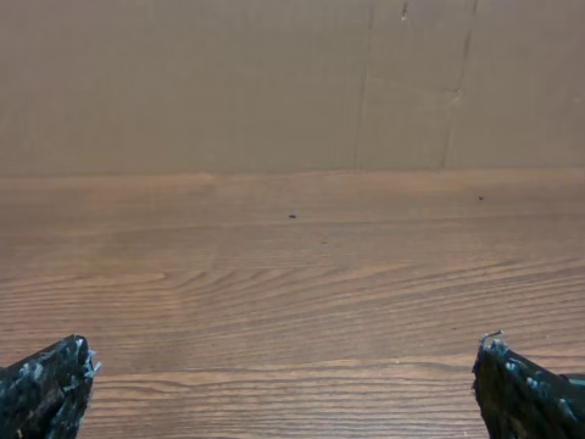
- Who is nearer to the camera, the surface at (326, 62) or the surface at (566, 337)?
A: the surface at (326, 62)
B: the surface at (566, 337)
- B: the surface at (566, 337)
- I need to know which is nearer the camera, the surface at (482, 234) or the surface at (349, 307).
A: the surface at (349, 307)
B: the surface at (482, 234)
- A: the surface at (349, 307)
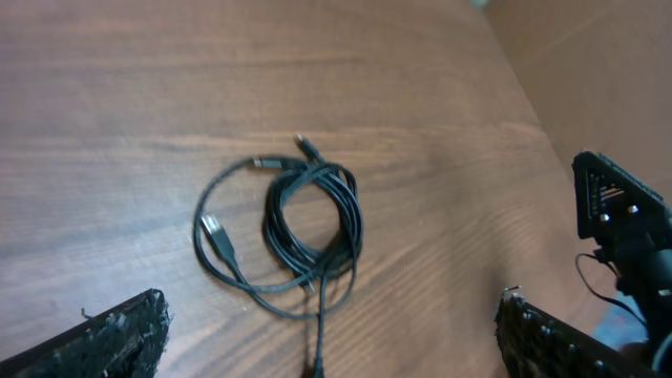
- Who is nearer to the camera, the surface at (198, 349) or the surface at (454, 64)?
A: the surface at (198, 349)
B: the surface at (454, 64)
- A: the surface at (198, 349)
- I need to know which is nearer the camera, the surface at (347, 32) or the surface at (579, 196).
A: the surface at (347, 32)
B: the surface at (579, 196)
- B: the surface at (579, 196)
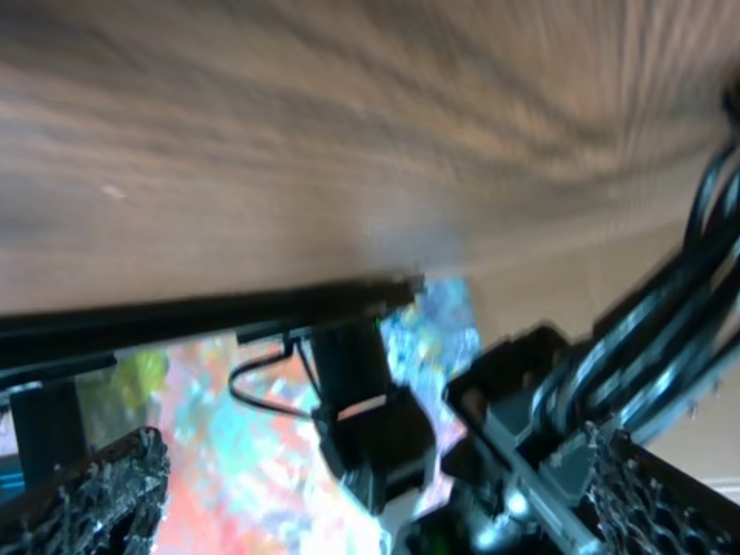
- Who is nearer to the camera, the surface at (256, 252) or the surface at (420, 248)?
A: the surface at (256, 252)
B: the surface at (420, 248)
- A: the surface at (256, 252)
- I need to know which is nearer the camera, the surface at (201, 302) or the surface at (672, 329).
A: the surface at (201, 302)
B: the surface at (672, 329)
- B: the surface at (672, 329)
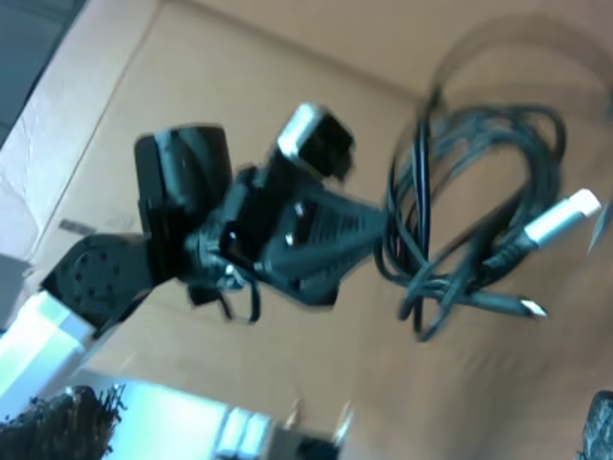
- I need to know which is nearer the camera, the surface at (469, 88) or the surface at (97, 163).
A: the surface at (97, 163)
B: the surface at (469, 88)
- B: the surface at (469, 88)
